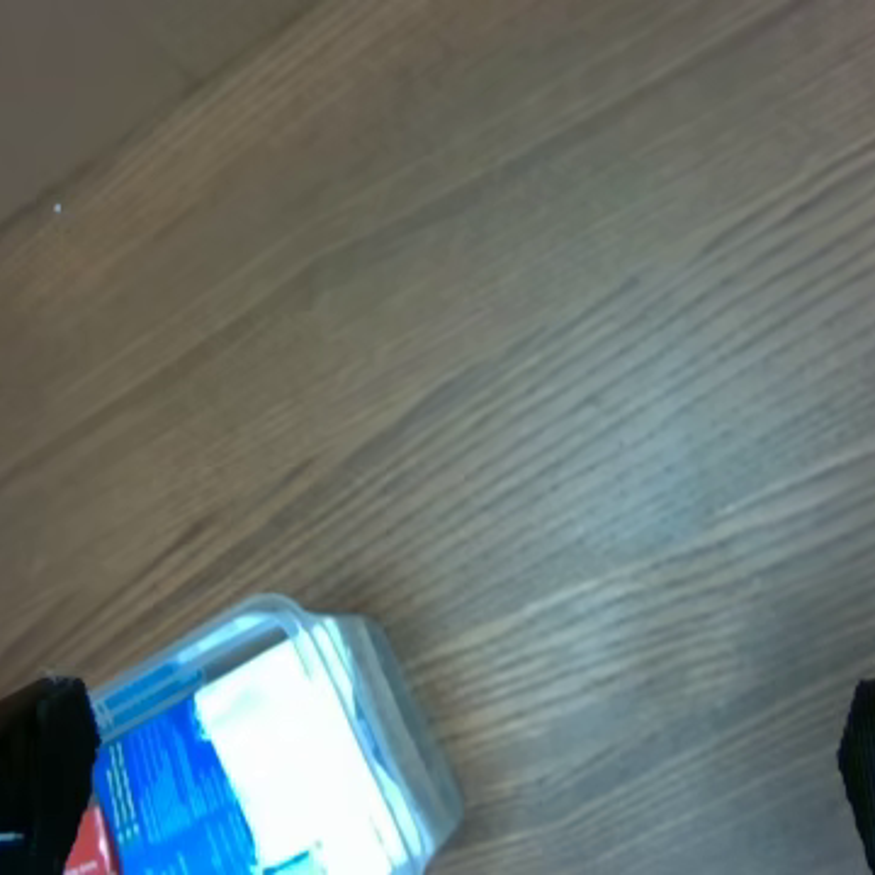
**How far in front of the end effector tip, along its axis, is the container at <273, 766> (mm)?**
189 mm more.

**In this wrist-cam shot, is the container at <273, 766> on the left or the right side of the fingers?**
I'm going with left.

